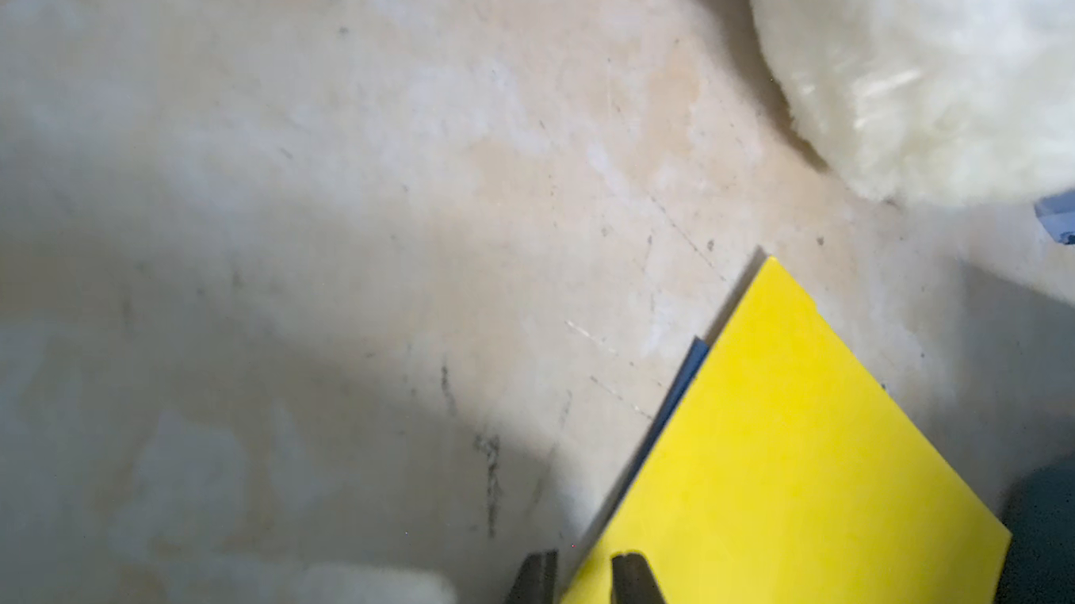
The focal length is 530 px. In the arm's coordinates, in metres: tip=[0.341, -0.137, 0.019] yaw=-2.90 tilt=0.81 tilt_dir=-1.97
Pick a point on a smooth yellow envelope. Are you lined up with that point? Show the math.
Smooth yellow envelope: pixel (824, 548)
Where the gripper would land, going straight down: (591, 578)
Gap right in the image ≈ 0.066 m
Gap up in the image ≈ -0.006 m, ignoring height (the point only appears above the landing spot because of the viewpoint)
Image right, in the arm's axes = (cos(yaw), sin(yaw)) = (cos(-2.90), sin(-2.90)) = (-0.971, -0.239)
Image up, in the arm's axes = (-sin(yaw), cos(yaw)) = (0.239, -0.971)
Move = gap right * image right + gap up * image up = 0.066 * (-0.971, -0.239) + (-0.006) * (0.239, -0.971) = (-0.066, -0.010) m
New position = tip + move = (0.341, -0.137) + (-0.066, -0.010) = (0.275, -0.147) m
Length of the move = sqrt((-0.066)^2 + (-0.010)^2) = 0.067 m
Lined up (within 0.02 m)? 0.067 >= 0.02, so no
